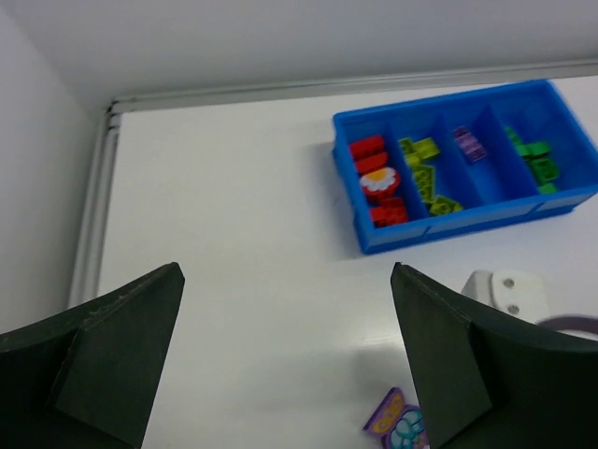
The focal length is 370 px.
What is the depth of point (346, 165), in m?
0.49
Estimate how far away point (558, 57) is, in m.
0.71
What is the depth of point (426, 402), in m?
0.11
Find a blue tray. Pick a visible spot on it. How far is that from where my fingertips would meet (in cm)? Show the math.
Where the fingertips would meet: pixel (285, 270), depth ≈ 14.9 cm
Blue tray: pixel (497, 192), depth ≈ 56.1 cm
Forward = object depth - fingertip depth = 56.1 - 14.9 = 41.2 cm
Right of the fingertips ≈ 30.8 cm
Down from the fingertips ≈ -6.9 cm
Total distance = sqrt(forward^2 + right^2 + down^2) = sqrt(41.2^2 + 30.8^2 + (-6.9)^2) = 51.9 cm
